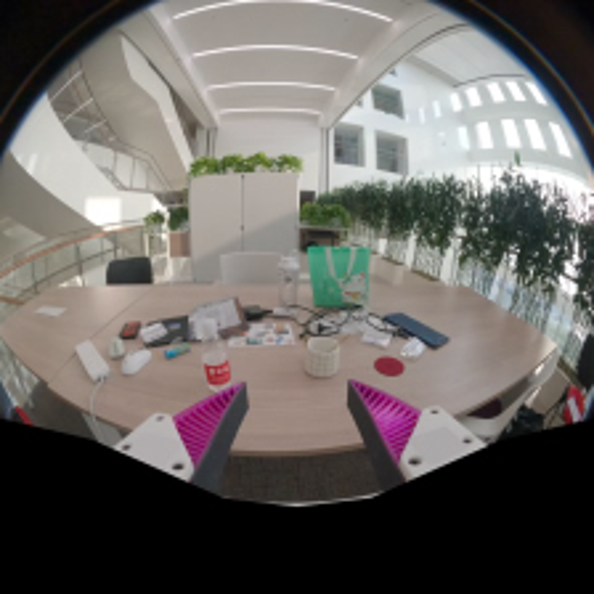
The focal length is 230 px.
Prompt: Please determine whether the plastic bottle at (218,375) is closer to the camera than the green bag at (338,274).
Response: yes

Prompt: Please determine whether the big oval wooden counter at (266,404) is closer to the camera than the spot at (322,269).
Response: yes

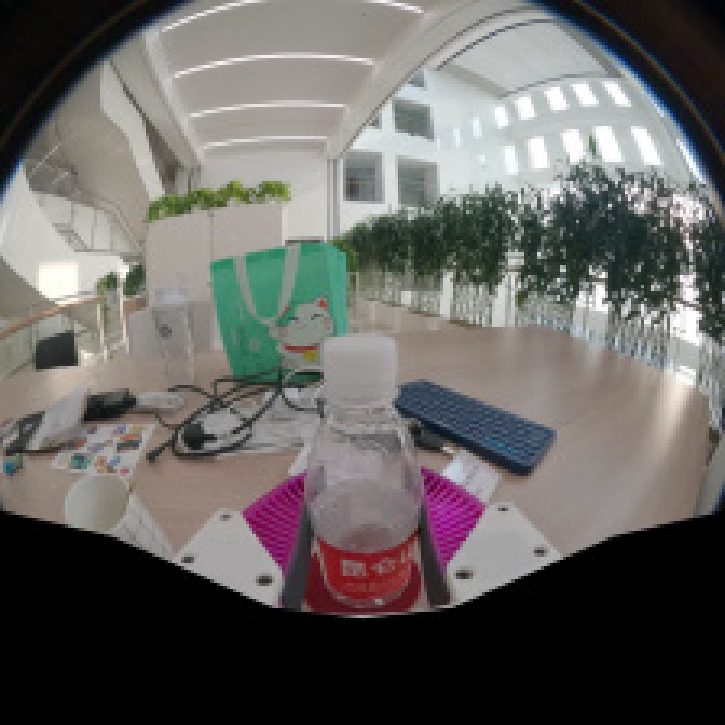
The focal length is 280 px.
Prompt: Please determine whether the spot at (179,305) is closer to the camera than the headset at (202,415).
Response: no

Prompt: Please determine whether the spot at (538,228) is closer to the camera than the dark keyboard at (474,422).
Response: no

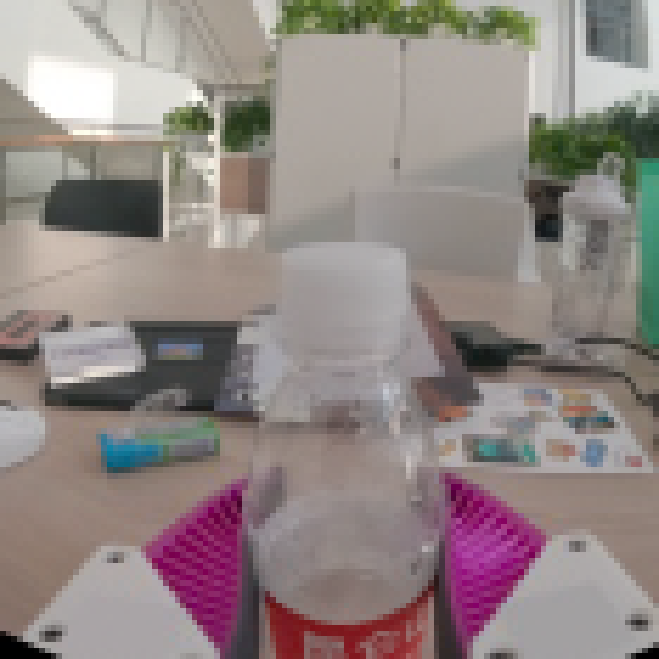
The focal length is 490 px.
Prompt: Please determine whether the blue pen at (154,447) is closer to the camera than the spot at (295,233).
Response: yes

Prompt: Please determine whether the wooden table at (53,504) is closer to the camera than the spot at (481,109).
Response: yes

